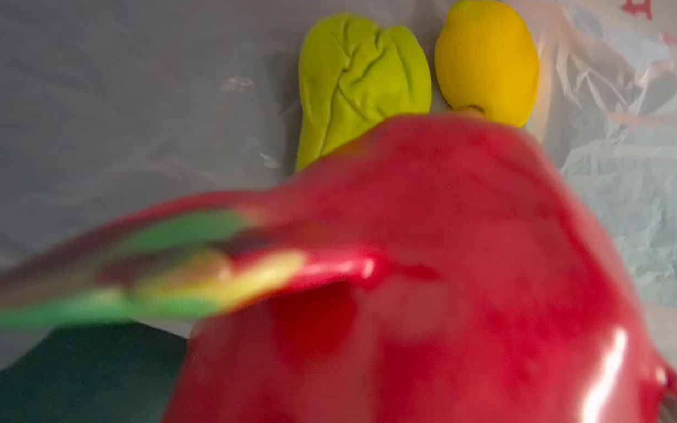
1. How far off is the surface at x=488, y=49 from whoever took this picture in centimetres? A rough figure will do. Number only.
21
2. I want to know how far the surface at x=341, y=38 is from the camera. In centimetres, please. A rough figure will do. Number only.
18
3. From this vantage point, how far off is the surface at x=489, y=21 in centimetres? A rough figure will do. Number only.
21
4. How much farther away does the surface at x=489, y=74 sit than the surface at x=7, y=354 in centimetres? A rough figure will do. Number only.
5
5. Give me the depth of the surface at x=523, y=93. In centimetres, please. A rough figure will do. Number only.
21
